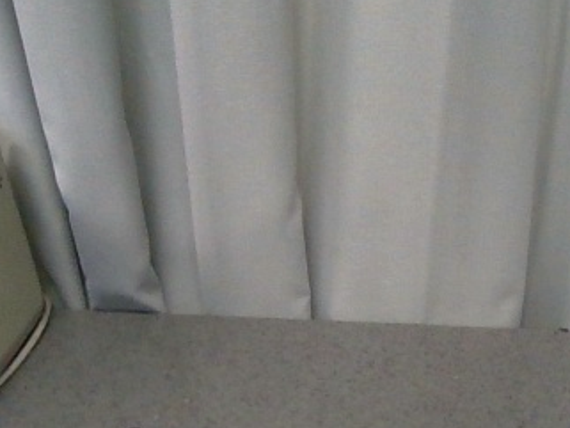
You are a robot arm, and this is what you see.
Measured from the camera, the farther of the spot at pixel column 277, row 135 and the spot at pixel column 169, row 295 is the spot at pixel column 169, row 295.
The picture puts the spot at pixel column 411, row 71 at a depth of 53 cm.
The spot at pixel column 430, row 235 sits 58 cm from the camera.
Seen from the camera, the spot at pixel column 409, row 0 lies at a depth of 51 cm.
The distance from the camera to the spot at pixel column 166, row 421 is 53 cm.
The depth at the spot at pixel column 251, row 20 is 53 cm.
